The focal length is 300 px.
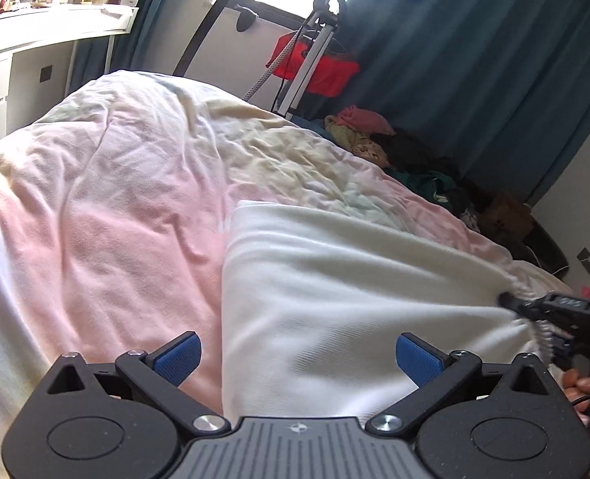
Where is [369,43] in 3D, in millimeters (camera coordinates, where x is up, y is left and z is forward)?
(1000, -364, 1269)

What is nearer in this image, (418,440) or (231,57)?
(418,440)

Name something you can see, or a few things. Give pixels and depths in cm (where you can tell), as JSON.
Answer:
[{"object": "ribbed elastic waistband", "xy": [543, 336]}, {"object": "white desk", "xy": [45, 25]}, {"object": "red-and-silver stand", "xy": [312, 61], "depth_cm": 93.8}]

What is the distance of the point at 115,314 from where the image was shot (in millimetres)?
185

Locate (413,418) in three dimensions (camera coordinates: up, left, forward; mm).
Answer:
(-42, -28, 58)

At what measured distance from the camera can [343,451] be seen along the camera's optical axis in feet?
0.159

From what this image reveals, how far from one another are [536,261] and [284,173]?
1337mm

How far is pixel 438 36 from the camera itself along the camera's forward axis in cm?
119.0

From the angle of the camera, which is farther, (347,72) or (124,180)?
(347,72)

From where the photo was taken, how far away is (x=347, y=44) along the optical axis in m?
1.266

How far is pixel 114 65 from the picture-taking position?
1299mm

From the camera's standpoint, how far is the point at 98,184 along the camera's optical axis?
0.853ft

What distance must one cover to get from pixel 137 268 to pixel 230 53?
5.172ft

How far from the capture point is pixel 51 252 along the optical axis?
0.617ft

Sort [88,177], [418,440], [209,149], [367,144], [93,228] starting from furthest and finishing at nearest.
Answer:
[367,144] → [209,149] → [88,177] → [93,228] → [418,440]

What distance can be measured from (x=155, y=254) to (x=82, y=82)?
1.883 m

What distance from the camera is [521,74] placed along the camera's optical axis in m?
1.193

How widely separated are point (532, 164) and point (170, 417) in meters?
2.226
